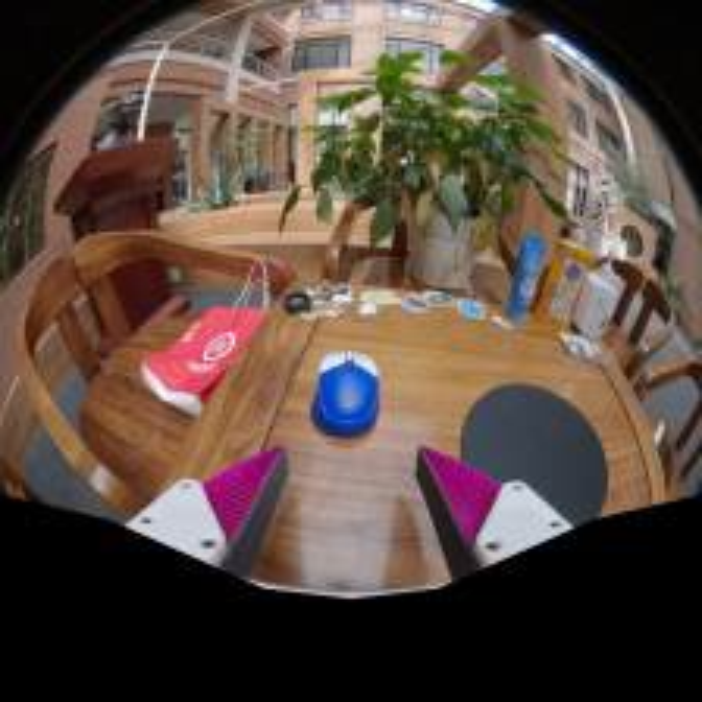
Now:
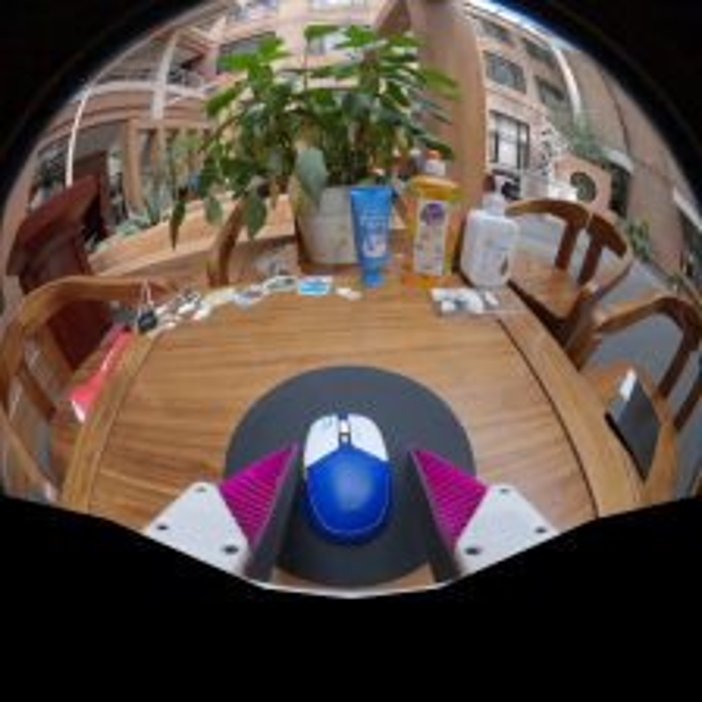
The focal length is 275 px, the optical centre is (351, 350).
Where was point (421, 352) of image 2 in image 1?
[566, 382]
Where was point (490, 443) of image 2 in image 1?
[609, 449]
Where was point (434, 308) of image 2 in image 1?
[563, 348]
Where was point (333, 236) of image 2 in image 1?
[446, 260]
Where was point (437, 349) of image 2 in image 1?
[574, 381]
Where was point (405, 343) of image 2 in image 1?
[555, 373]
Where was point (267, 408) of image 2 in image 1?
[484, 412]
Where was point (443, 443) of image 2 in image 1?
[591, 446]
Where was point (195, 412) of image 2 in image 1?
[410, 409]
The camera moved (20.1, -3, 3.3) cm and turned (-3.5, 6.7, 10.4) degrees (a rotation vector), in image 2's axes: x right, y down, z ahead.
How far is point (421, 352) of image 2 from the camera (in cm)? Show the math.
In image 1: (566, 382)
Lens distortion: too large to triangulate
Depth: about 31.3 cm
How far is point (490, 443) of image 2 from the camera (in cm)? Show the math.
In image 1: (609, 449)
Lens distortion: too large to triangulate
Depth: about 21.8 cm
